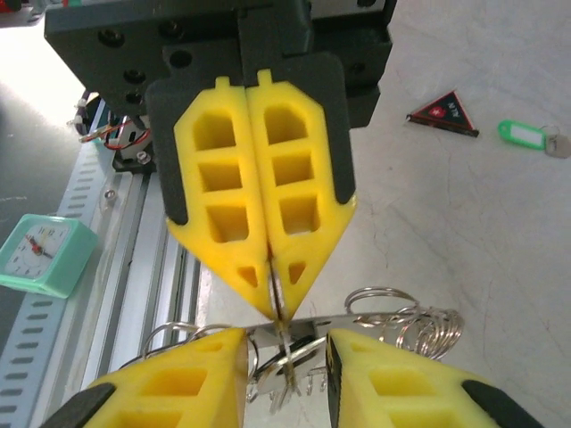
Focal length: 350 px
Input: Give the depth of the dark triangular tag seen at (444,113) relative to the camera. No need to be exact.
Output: About 351 mm
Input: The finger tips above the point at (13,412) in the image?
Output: Yes
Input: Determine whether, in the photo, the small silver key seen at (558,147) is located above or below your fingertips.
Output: Above
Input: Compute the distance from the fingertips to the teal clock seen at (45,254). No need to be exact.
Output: About 268 mm
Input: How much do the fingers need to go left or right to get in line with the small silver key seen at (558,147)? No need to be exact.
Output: Right by 254 mm
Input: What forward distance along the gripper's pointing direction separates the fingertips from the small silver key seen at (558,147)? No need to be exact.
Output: About 250 mm
